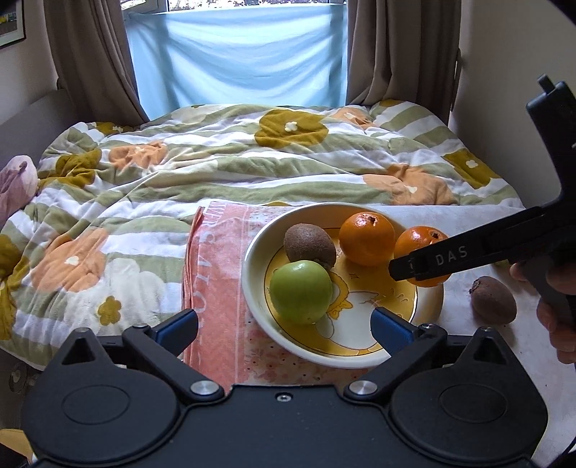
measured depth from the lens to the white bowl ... 231 millimetres.
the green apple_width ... 53 millimetres.
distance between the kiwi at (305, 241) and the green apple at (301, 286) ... 58 millimetres.
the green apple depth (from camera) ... 218 millimetres.
